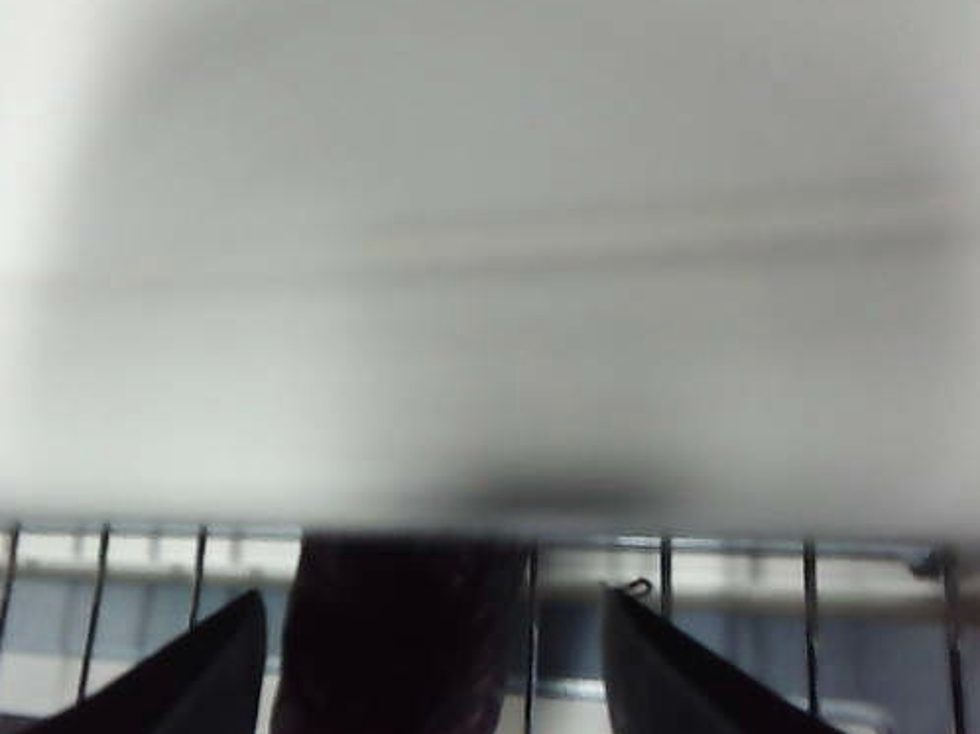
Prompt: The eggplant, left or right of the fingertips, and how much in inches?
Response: 0.3 in to the left.

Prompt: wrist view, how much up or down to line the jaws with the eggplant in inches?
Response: 0.4 in down.

